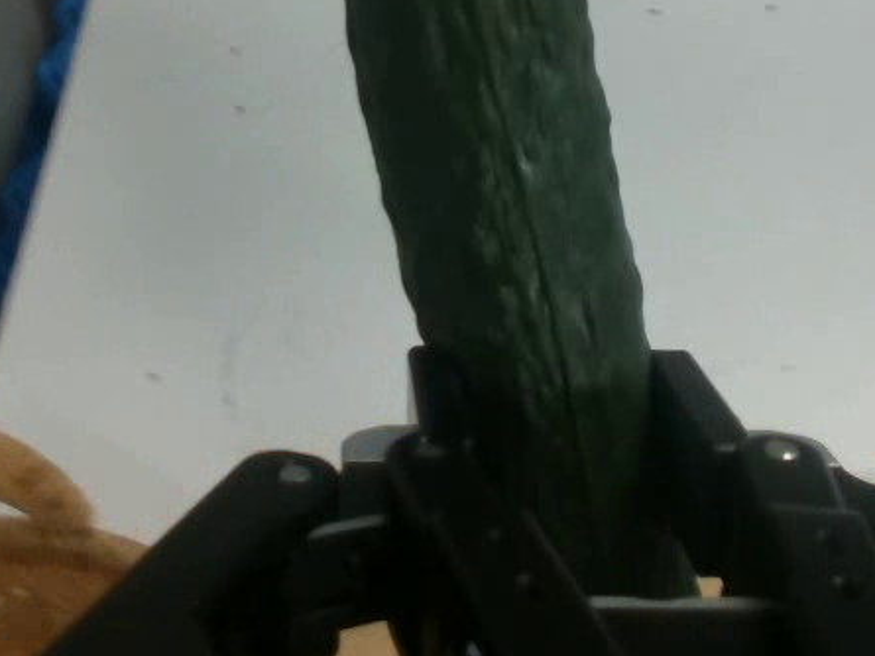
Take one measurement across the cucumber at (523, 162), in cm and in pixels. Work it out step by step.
Physical size: about 3.0 cm
Opposite edges: (382, 189), (610, 146)
Apparent size = sqrt((610 - 382)^2 + (189 - 146)^2) = 232 px
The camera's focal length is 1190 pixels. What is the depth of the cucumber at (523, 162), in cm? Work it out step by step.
Distance = focal length * physical size / apparent size = 1190 * 3.0 / 232 = 15.4 cm
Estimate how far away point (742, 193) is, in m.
0.500
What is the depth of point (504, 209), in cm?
14.7
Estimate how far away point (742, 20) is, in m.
0.537
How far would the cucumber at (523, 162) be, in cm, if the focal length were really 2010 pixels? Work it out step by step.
Distance = focal length * physical size / apparent size = 2010 * 3.0 / 232 = 26.0 cm
